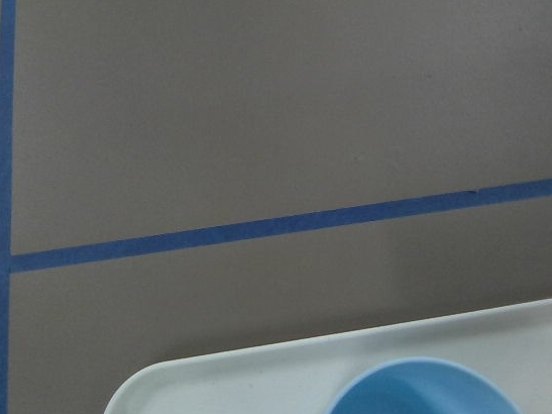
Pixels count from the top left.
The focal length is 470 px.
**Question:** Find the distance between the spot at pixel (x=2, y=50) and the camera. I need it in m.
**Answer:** 0.303 m

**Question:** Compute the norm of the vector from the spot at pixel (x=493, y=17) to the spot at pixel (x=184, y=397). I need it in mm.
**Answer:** 291 mm

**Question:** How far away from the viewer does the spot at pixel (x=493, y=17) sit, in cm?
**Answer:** 29.8 cm

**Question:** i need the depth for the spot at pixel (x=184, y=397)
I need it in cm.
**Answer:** 23.4 cm

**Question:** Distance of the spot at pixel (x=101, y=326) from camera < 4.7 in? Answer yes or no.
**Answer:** no

